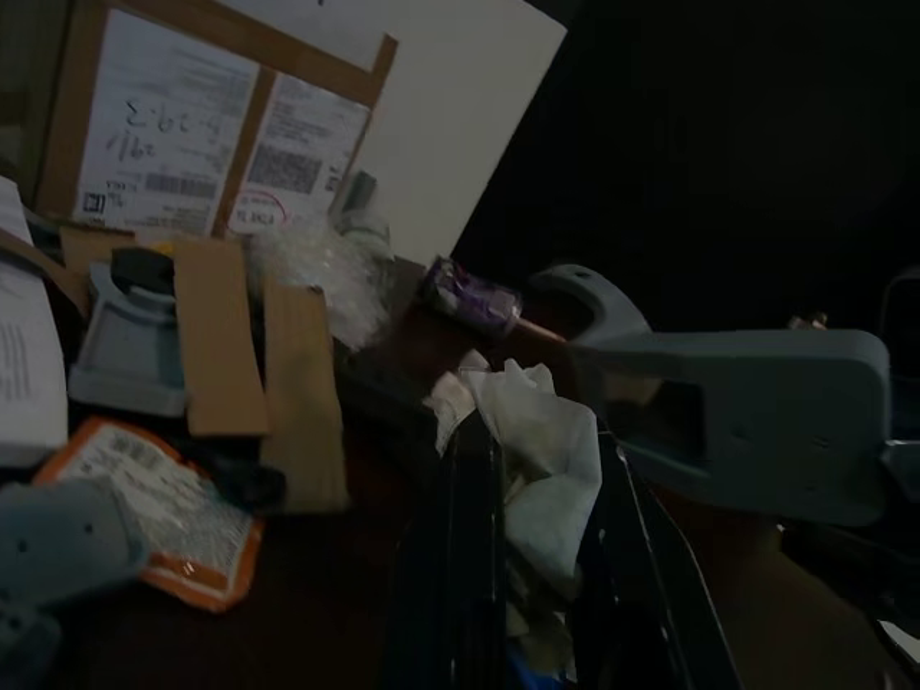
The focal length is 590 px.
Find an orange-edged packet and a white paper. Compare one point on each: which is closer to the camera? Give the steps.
Orange-edged packet: pixel (206, 542), depth ~ 24.1 cm
White paper: pixel (170, 101), depth ~ 37.0 cm
Depths: 24.1 < 37.0
Closer: orange-edged packet
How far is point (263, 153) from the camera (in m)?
0.439
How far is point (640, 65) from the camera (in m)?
0.843
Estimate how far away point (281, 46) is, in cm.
40.6
